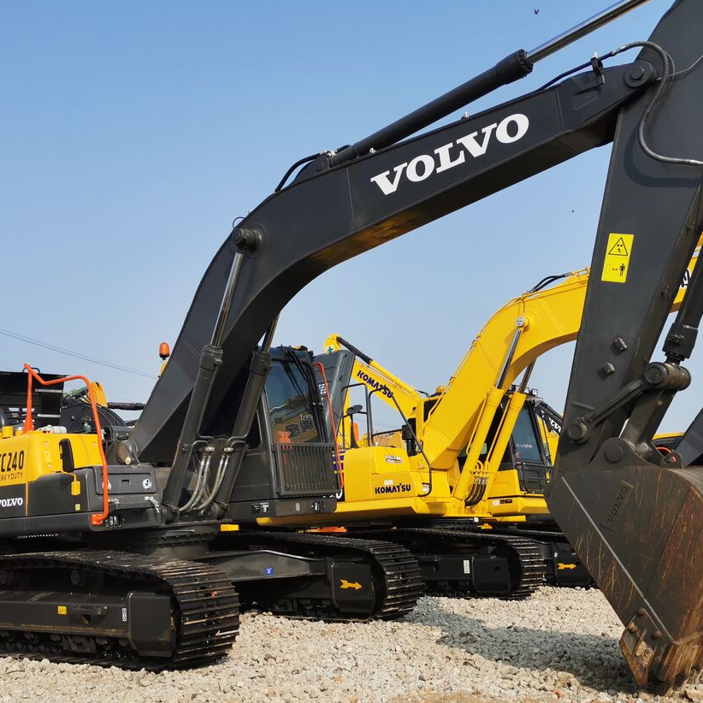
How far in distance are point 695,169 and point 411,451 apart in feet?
21.5

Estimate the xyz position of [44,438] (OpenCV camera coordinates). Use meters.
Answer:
(-2.51, 0.71, 7.29)

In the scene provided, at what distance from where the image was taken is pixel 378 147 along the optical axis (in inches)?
259

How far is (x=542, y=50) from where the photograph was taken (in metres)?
5.75

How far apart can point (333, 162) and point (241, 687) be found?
3.75m

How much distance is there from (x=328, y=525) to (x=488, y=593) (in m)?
2.14

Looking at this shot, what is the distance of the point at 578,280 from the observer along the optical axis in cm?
1153

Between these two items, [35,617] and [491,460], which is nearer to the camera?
[35,617]

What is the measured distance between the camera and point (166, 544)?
23.9ft

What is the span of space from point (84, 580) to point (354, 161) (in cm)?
373

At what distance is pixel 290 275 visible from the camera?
6.79 meters

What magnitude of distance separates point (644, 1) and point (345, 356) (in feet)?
26.2

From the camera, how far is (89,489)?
6.75m

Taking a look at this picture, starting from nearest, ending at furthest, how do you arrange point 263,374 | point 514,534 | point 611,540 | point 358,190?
1. point 611,540
2. point 358,190
3. point 263,374
4. point 514,534

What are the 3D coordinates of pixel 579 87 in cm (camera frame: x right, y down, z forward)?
(138, -160, 552)

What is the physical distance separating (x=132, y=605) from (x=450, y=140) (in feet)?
12.6

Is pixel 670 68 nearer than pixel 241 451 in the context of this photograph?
Yes

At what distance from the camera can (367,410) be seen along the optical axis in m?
12.1

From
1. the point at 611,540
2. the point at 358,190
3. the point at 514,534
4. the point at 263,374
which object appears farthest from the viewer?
the point at 514,534

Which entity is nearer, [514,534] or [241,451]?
[241,451]

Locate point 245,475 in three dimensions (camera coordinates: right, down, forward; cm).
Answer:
(-94, 109, 790)

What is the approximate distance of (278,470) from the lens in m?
7.84

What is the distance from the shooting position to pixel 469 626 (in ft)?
23.9
